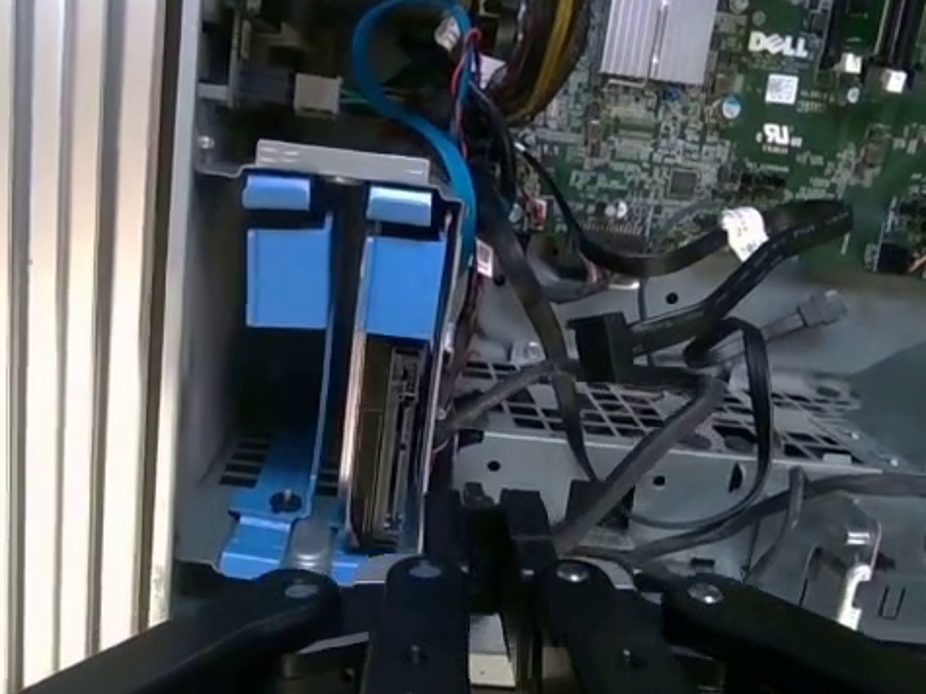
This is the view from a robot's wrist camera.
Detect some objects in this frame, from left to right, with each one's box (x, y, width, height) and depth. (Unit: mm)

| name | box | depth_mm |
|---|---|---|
| black cable | [470, 84, 49, 121] | 254 |
| black cable | [478, 183, 120, 299] | 238 |
| black cable | [519, 146, 333, 183] | 336 |
| black cable | [544, 281, 66, 25] | 338 |
| black cable | [618, 320, 156, 210] | 283 |
| black cable | [745, 466, 62, 119] | 232 |

